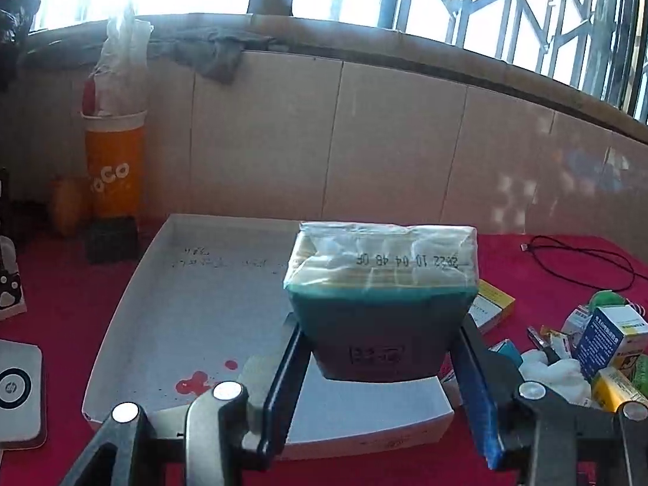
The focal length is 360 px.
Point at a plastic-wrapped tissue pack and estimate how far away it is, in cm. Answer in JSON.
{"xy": [382, 298], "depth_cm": 9.0}
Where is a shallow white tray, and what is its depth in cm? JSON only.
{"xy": [205, 304], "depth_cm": 33.3}
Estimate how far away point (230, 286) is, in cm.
36.9
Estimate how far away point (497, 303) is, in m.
0.397
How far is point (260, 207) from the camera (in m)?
0.505
